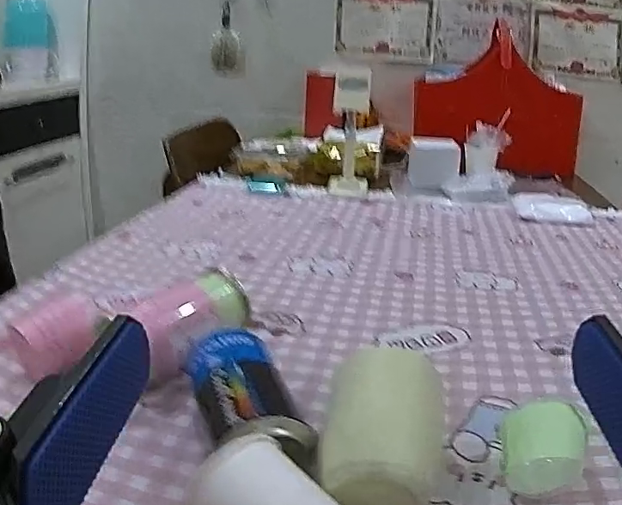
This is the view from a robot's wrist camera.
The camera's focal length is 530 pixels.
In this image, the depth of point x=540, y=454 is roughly 0.9 feet.
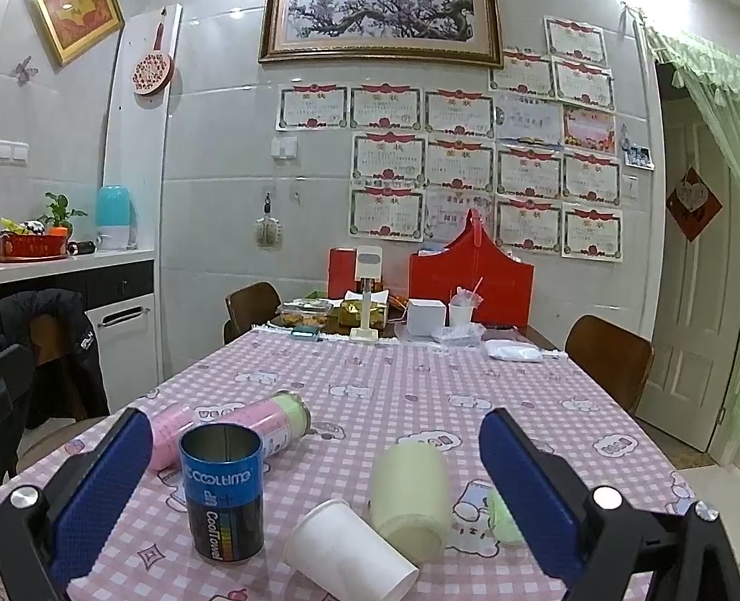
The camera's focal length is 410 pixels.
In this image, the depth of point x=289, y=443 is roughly 1.6 feet.
